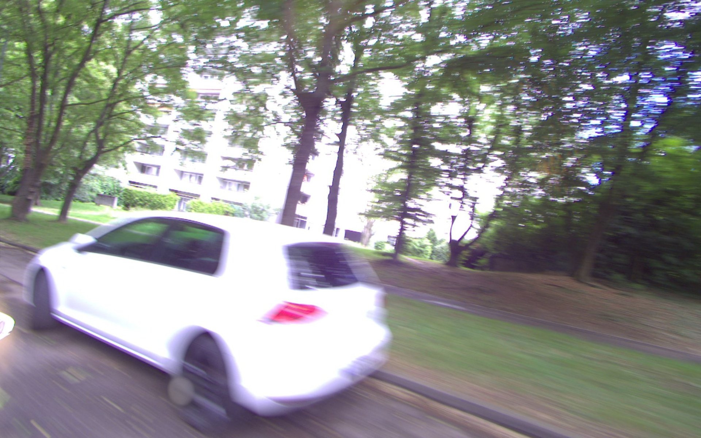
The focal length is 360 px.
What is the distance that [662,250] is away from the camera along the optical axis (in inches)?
576

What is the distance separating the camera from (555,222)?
58.5 feet

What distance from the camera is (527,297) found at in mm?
11572

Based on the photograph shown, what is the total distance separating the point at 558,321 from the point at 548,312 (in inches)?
26.9

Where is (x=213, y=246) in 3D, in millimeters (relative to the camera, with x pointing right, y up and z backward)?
(-1075, -130, -2796)

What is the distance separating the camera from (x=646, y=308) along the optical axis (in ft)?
35.0

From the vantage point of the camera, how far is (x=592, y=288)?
41.3 ft

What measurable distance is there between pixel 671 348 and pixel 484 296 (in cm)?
443

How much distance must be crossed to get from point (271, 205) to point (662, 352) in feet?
112

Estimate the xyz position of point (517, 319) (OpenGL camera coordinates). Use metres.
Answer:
(4.12, -2.17, -8.96)

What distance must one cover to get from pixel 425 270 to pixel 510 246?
15.7 ft

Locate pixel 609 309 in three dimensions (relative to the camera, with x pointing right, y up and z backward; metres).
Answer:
(7.61, -2.30, -10.64)

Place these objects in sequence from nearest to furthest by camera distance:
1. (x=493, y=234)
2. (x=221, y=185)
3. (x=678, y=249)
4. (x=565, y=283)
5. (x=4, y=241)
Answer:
(x=4, y=241)
(x=565, y=283)
(x=678, y=249)
(x=493, y=234)
(x=221, y=185)

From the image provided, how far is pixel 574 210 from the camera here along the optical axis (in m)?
15.9

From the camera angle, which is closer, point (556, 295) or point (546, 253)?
point (556, 295)

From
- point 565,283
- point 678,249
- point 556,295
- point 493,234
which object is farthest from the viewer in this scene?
point 493,234

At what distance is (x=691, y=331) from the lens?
9284 millimetres

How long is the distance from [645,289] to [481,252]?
29.4 feet

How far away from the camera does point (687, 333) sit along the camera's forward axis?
9.10 meters

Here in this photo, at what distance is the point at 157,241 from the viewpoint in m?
3.18

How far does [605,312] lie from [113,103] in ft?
62.8

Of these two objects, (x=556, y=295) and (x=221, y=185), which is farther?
(x=221, y=185)
